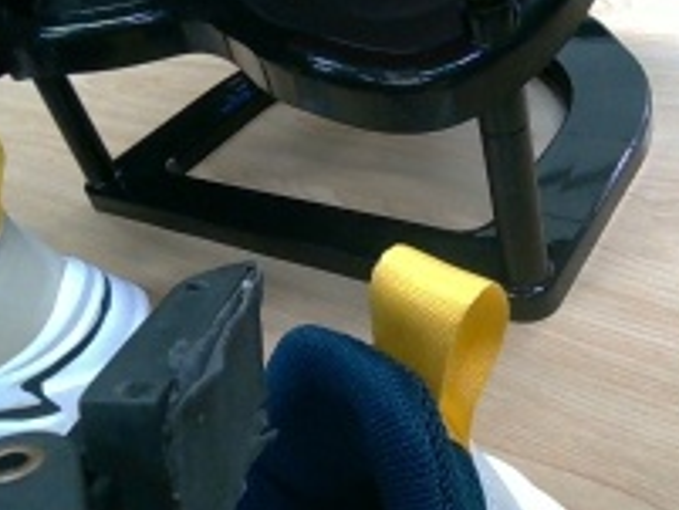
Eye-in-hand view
Depth of the spot at <329, 163> from the viewer?
A. 0.384 meters
B. 0.225 meters
A.
What's the straight distance from the spot at <329, 163> over to the spot at <660, 96>?
A. 0.263 meters
B. 0.407 meters
C. 0.629 meters
D. 0.170 meters
D.
Give me the range from the camera to the spot at <62, 38>.
A. 0.525 meters
B. 0.898 meters
C. 0.307 meters
D. 0.180 meters
C.
what depth is the spot at <417, 217> at
A. 0.658 meters
B. 0.082 meters
C. 0.329 meters
D. 0.164 meters
C.
